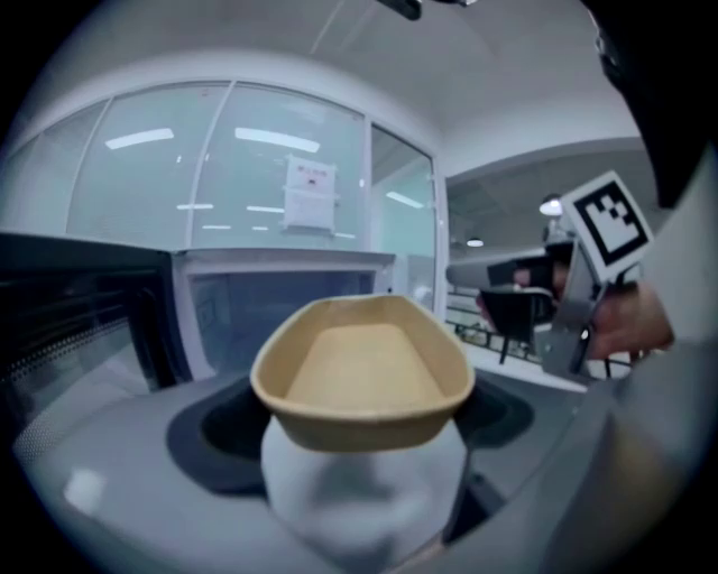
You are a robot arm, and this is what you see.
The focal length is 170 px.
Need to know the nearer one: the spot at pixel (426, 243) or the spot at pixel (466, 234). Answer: spot at pixel (426, 243)
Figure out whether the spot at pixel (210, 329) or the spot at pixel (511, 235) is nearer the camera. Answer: spot at pixel (210, 329)
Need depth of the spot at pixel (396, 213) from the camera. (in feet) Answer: 5.0
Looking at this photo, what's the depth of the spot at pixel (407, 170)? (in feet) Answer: 5.0
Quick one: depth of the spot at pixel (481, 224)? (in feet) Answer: 15.4
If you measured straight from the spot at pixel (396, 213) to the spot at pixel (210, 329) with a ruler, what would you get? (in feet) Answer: 5.3
